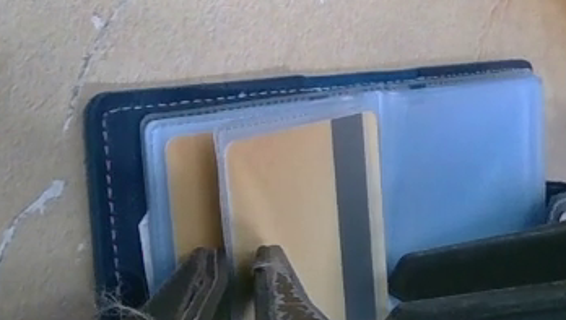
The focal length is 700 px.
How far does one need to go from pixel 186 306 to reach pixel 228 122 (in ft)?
0.20

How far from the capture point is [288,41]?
17.4cm

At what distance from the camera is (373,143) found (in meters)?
0.19

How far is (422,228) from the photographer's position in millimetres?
206

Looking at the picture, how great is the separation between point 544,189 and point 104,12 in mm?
169

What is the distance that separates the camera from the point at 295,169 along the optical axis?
0.17 metres

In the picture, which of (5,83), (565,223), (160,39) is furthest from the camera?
(565,223)

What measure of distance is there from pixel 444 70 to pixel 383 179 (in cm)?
4.3

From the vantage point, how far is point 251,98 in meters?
0.17

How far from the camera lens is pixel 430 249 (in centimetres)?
20.9

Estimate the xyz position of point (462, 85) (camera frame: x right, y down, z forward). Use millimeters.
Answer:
(55, -23, 214)

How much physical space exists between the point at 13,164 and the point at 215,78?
0.05m

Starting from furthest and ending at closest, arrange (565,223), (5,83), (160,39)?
1. (565,223)
2. (160,39)
3. (5,83)

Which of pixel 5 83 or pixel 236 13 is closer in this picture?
pixel 5 83

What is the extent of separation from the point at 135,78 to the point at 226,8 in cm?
2.9

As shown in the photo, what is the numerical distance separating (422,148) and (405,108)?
0.045 feet

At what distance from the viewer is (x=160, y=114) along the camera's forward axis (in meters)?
0.15

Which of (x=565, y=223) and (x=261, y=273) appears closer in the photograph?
(x=261, y=273)

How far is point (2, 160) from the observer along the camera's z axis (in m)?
0.13

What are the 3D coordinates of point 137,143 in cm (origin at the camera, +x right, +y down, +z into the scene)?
(-3.1, -0.4, 14.7)

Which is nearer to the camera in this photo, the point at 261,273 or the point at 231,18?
the point at 261,273

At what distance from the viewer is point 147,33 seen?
0.489 ft

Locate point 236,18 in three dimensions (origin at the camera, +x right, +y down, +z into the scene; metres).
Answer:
(-0.011, -0.033, 0.163)
